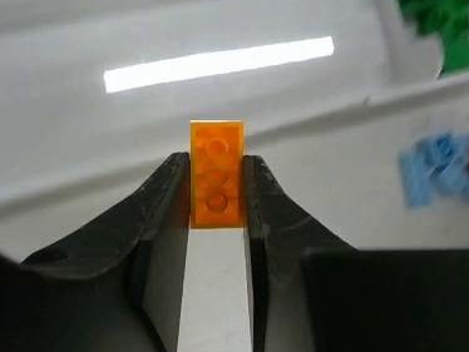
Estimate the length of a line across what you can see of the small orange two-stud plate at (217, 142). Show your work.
Actual size: about 3.1 cm
Opposite edges: (218, 122), (218, 227)
Size in pixels = 227 - 122 = 105 px
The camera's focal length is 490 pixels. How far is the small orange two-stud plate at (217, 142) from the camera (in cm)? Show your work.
Depth = focal length * actual size / size in pixels = 490 * 3.1 / 105 = 14.5 cm
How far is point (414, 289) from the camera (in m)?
0.032
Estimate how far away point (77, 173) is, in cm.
22.7
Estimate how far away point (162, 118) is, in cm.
24.4
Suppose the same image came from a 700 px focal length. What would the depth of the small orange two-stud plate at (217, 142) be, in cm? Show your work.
Depth = focal length * actual size / size in pixels = 700 * 3.1 / 105 = 20.7 cm
